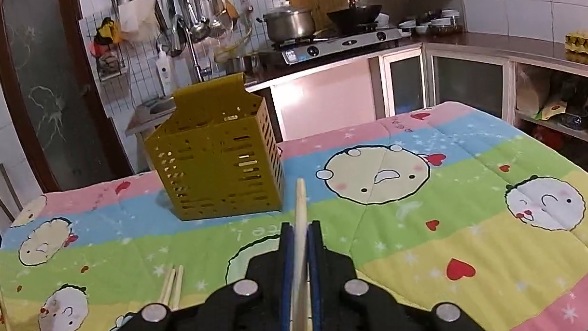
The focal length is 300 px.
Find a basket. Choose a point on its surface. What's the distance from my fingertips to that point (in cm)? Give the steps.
Where the fingertips would meet: pixel (301, 234), depth ≈ 12.9 cm
Basket: pixel (215, 154), depth ≈ 34.5 cm
Forward = object depth − fingertip depth = 34.5 − 12.9 = 21.6 cm
Right of the fingertips ≈ -10.0 cm
Down from the fingertips ≈ -3.4 cm
Straight-line distance = √(forward² + right² + down²) = √(21.6² + (-10.0)² + (-3.4)²) = 24.0 cm
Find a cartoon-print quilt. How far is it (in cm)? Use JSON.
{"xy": [443, 204], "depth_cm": 29.6}
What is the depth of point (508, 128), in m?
0.375
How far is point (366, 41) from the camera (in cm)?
140.9
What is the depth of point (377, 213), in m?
0.318
